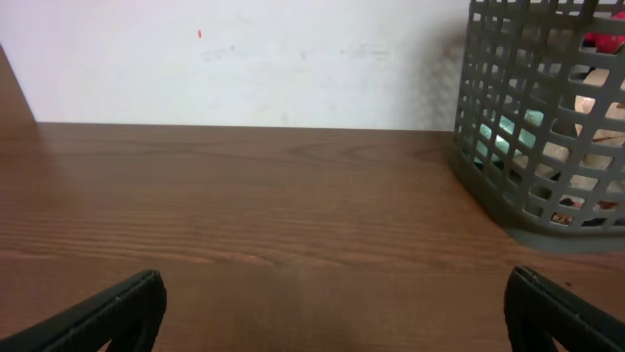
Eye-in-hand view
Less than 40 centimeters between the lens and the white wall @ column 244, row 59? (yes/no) No.
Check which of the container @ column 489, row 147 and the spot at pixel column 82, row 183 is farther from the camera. Between the container @ column 489, row 147 and the spot at pixel column 82, row 183, the greater distance from the camera belongs to the spot at pixel column 82, row 183.
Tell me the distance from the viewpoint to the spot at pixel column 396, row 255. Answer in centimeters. The spot at pixel column 396, row 255 is at a depth of 33.3 centimeters.
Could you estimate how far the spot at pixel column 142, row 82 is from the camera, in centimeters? The depth of the spot at pixel column 142, row 82 is 58.6 centimeters.
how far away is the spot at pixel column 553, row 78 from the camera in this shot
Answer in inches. The camera is separated from the spot at pixel column 553, row 78 by 10.5 inches.
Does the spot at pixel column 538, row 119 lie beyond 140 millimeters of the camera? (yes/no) Yes.
